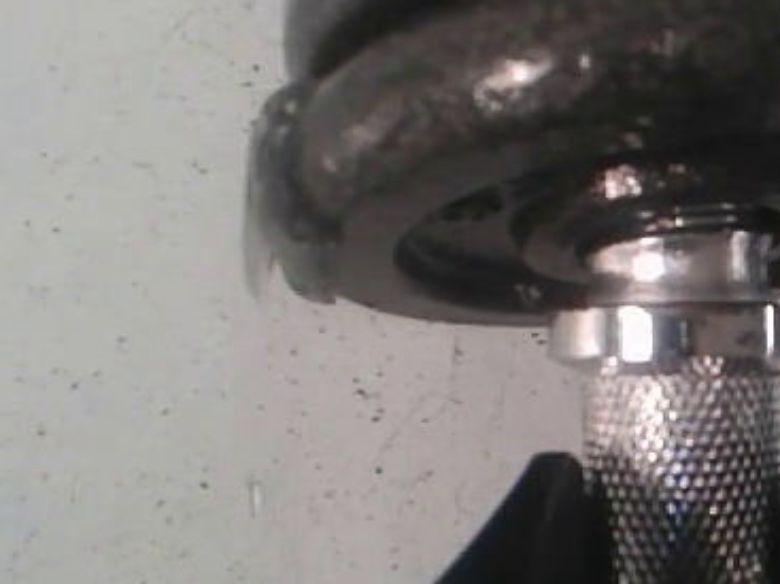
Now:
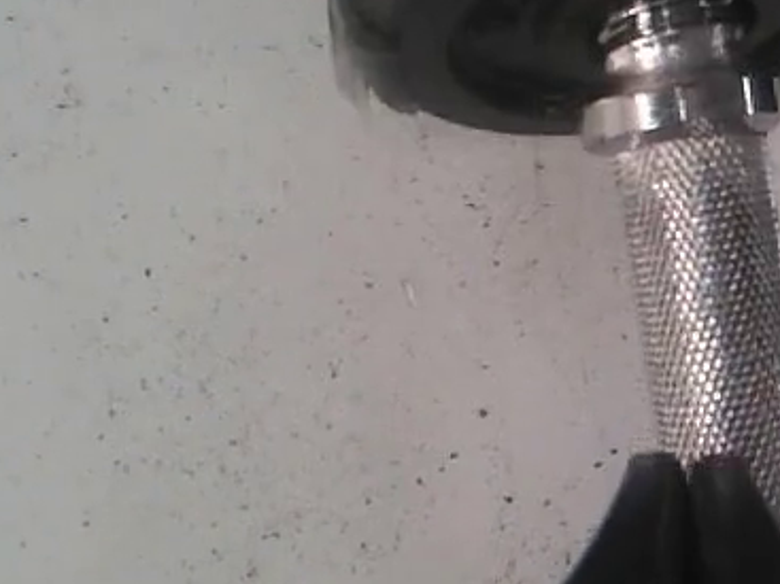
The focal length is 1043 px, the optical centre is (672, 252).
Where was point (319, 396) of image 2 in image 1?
out of view
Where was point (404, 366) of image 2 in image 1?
out of view
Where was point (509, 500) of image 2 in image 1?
out of view
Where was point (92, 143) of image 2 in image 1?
out of view
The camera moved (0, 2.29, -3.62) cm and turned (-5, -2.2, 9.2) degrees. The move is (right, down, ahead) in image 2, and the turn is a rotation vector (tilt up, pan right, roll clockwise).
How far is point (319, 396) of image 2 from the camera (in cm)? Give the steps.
In image 1: out of view, so can't triangulate
Depth by eye ≈ 18.0 cm
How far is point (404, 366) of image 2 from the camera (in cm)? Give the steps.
In image 1: out of view, so can't triangulate
Depth by eye ≈ 18.7 cm
